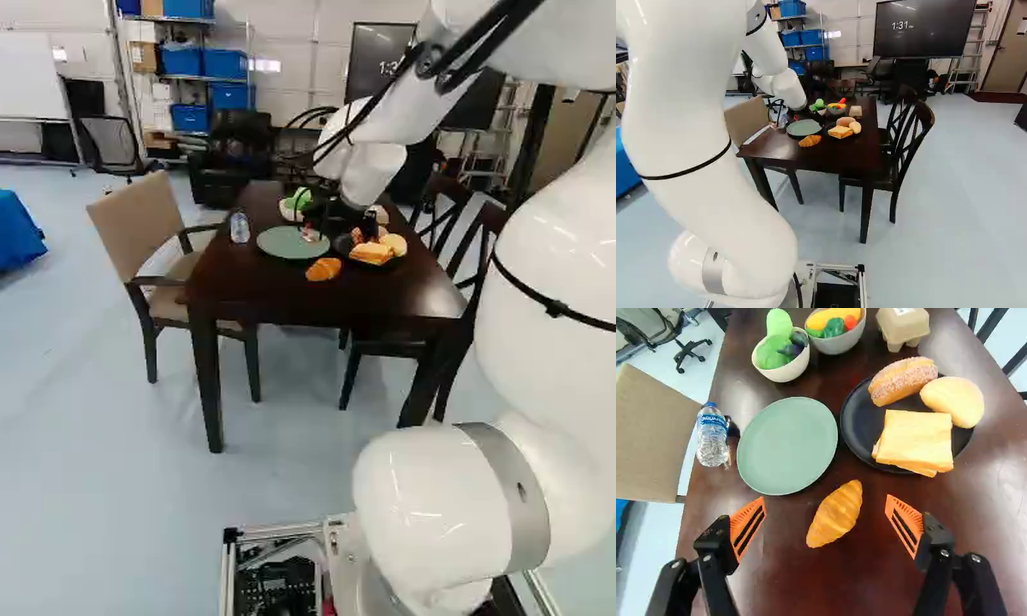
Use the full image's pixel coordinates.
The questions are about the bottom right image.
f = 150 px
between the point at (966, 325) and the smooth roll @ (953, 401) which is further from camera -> The point at (966, 325) is further.
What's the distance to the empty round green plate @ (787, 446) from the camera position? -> 14.6 inches or so.
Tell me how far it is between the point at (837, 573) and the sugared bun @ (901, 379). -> I'd say 14.9 inches.
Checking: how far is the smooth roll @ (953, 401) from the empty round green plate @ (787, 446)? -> It's about 13.4 inches.
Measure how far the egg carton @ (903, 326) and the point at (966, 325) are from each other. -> Roughly 7.3 inches in a straight line.
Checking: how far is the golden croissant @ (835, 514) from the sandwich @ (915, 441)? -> That's roughly 7.2 inches.
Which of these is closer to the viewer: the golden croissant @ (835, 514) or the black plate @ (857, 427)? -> Pretty sure it's the golden croissant.
